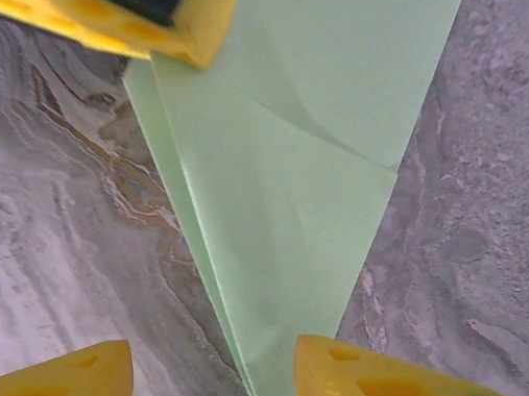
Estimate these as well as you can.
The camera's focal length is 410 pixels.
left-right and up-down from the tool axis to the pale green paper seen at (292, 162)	2.7 centimeters to the right / 2.7 centimeters up
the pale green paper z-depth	13.5 centimeters
